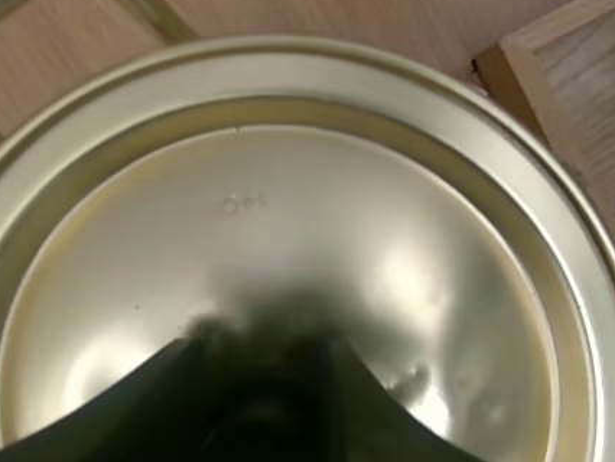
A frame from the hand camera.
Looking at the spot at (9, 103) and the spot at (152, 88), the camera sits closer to the spot at (152, 88).
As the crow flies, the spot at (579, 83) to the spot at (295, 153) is 12 cm.
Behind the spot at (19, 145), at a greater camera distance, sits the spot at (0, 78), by 8 cm.
